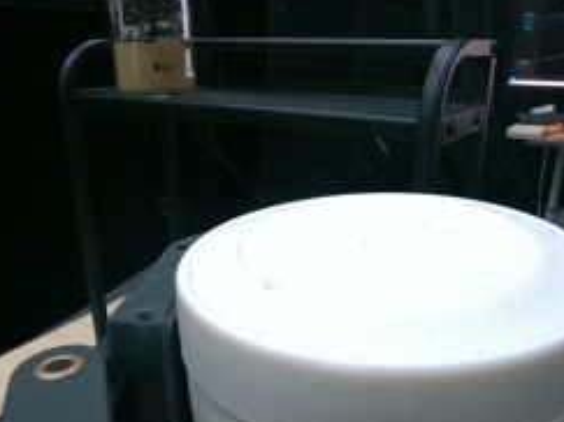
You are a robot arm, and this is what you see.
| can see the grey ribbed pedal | No |
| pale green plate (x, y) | Not in frame |
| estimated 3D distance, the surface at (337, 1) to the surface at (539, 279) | 1730 millimetres |
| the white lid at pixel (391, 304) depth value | 62 millimetres |
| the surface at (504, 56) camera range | 1812 millimetres |
